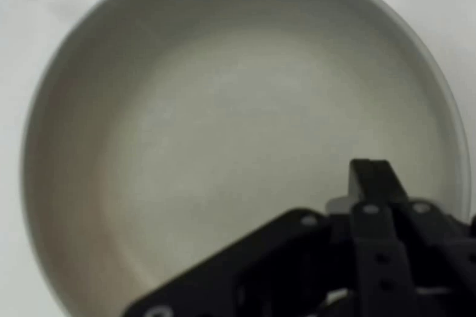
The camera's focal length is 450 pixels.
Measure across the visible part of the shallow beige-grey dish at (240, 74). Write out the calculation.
Real size ≈ 20.7 cm
Opposite edges: (25, 205), (425, 47)
Apparent size = sqrt((425 - 25)^2 + (205 - 47)^2) = 430 px
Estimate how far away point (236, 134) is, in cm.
25.7
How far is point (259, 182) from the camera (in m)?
0.26
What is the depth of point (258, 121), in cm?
25.5
